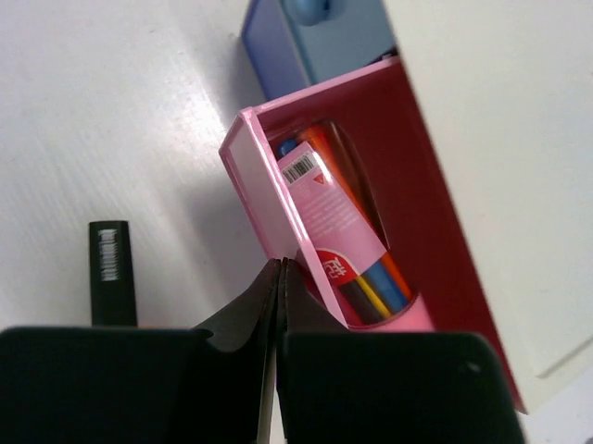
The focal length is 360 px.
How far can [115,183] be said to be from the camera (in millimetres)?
240

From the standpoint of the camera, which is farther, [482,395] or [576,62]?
[576,62]

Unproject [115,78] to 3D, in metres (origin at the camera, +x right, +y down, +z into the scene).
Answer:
(-0.120, -0.099, 0.237)

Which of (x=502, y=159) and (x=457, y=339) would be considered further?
(x=502, y=159)

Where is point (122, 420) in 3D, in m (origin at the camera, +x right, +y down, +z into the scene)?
(-0.014, 0.016, 0.029)

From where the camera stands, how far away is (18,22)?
0.722ft

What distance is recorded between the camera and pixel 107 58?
0.235 m

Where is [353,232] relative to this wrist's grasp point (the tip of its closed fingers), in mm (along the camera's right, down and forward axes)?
(30, -14, 1)

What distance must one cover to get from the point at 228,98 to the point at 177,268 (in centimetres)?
12.7

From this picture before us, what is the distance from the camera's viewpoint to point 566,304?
0.151 meters

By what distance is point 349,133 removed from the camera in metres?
0.163

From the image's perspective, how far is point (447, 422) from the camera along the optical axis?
2.9 cm

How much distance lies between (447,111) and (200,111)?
0.588 feet

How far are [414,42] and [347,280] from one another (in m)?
0.093

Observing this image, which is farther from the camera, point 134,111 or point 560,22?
point 134,111

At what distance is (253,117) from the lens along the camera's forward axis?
0.381 ft

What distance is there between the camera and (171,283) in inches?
9.99

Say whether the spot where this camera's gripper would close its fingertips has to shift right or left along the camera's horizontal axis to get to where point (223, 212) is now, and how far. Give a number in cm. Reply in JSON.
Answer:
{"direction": "left", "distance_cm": 4.6}

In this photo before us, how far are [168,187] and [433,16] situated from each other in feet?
0.626

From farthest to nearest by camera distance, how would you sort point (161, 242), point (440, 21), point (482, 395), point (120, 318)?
point (161, 242)
point (120, 318)
point (440, 21)
point (482, 395)

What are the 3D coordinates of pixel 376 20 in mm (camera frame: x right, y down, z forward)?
(28, -73, 126)

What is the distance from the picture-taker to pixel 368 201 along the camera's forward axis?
6.07 inches

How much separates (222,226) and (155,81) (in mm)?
109

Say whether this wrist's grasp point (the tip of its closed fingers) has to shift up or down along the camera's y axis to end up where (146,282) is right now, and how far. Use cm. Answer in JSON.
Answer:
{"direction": "down", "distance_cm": 2.1}

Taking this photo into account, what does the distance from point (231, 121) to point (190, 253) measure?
0.099 metres

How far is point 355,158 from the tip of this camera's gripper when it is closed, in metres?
0.055

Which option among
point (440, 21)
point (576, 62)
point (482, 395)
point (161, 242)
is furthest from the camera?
point (161, 242)
